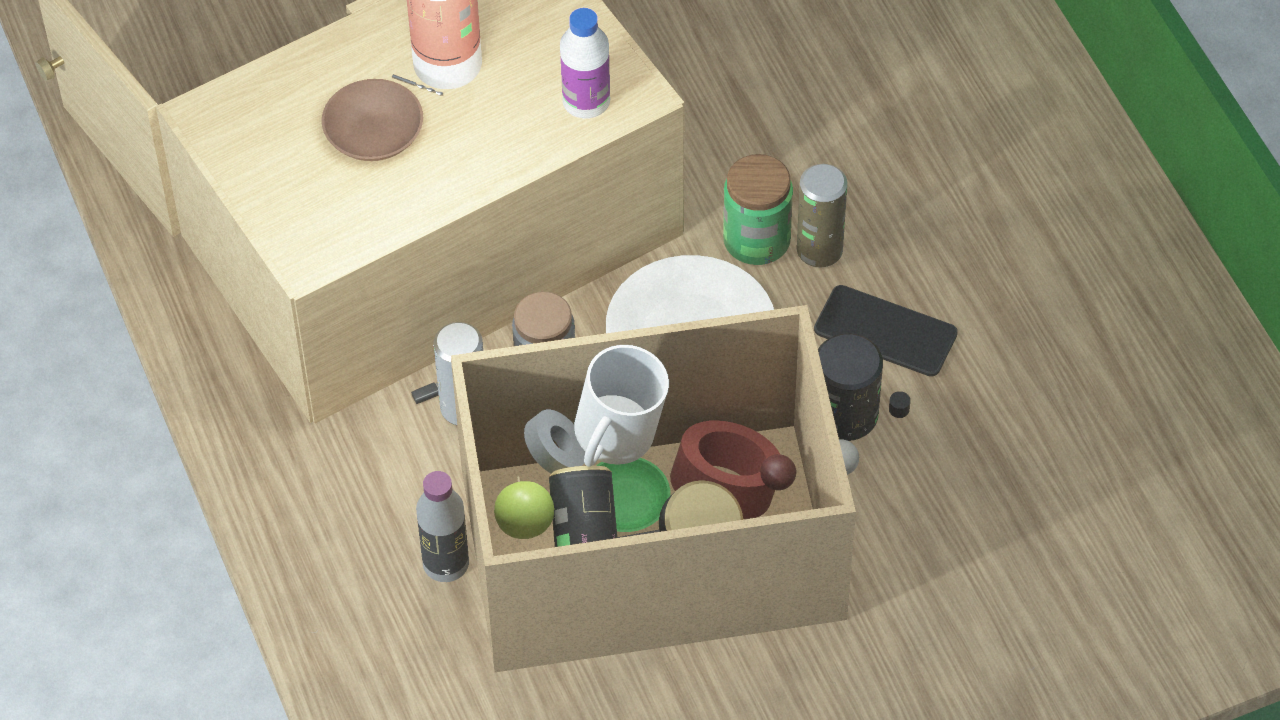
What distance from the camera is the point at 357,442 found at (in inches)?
150.72

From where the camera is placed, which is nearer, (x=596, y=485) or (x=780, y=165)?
(x=596, y=485)

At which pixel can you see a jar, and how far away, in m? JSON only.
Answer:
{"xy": [757, 209], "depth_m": 3.869}

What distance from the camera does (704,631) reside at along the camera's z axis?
3666 mm

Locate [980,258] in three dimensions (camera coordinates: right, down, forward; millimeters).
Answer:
(389, -116, 3961)

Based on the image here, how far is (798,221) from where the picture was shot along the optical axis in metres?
3.92

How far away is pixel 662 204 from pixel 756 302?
153 mm

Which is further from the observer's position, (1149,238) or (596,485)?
(1149,238)

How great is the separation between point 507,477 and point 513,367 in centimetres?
19.4

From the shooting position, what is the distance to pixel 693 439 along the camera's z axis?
3734 mm

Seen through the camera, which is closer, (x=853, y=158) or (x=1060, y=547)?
(x=1060, y=547)

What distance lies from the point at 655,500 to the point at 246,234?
52.8 centimetres

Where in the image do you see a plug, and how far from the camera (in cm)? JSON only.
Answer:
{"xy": [425, 393], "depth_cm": 385.3}

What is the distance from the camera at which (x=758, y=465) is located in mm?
3760

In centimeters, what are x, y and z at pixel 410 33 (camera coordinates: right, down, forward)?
(-25.0, -35.5, 376.6)

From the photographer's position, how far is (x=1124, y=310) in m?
3.92

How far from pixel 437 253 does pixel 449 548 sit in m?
0.32

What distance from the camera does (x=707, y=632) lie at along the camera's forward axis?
3.67m

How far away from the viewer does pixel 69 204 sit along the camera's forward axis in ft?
16.49
